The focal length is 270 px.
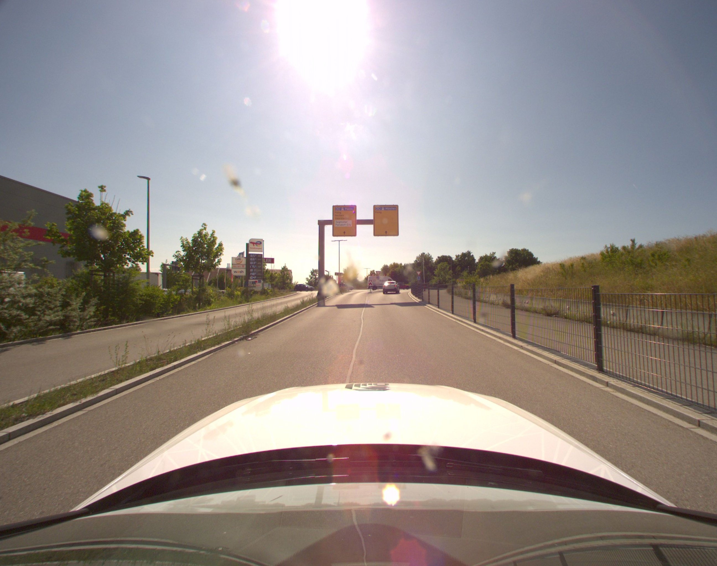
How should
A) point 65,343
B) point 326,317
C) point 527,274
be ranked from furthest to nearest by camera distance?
point 527,274 > point 326,317 > point 65,343

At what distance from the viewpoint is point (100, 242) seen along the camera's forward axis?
11.4m

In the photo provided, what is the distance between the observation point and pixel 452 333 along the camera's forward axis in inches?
304

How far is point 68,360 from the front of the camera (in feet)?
18.2

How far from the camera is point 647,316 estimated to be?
8.08 metres

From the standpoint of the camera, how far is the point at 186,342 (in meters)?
6.38

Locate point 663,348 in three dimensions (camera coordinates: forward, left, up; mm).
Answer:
(6032, -6748, -1495)

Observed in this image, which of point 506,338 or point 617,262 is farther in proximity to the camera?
point 617,262

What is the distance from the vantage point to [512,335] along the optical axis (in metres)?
6.77

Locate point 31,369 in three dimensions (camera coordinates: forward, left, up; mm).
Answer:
(4981, 6164, -1607)

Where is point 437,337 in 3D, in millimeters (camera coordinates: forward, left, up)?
(7224, -2000, -1491)

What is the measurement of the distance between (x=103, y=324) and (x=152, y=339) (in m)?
3.60

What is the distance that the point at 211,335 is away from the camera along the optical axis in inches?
323

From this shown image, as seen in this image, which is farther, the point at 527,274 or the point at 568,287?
the point at 527,274

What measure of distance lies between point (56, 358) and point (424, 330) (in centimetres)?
885

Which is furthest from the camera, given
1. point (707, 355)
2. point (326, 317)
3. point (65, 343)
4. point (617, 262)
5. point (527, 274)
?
point (527, 274)

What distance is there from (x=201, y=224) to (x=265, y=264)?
1578 cm

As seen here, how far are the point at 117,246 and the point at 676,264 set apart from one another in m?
25.9

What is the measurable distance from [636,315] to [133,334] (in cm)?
1564

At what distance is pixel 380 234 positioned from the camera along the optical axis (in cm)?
2551

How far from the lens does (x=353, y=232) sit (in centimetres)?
2564

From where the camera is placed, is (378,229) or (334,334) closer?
(334,334)

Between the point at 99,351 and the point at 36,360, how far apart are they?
3.05ft
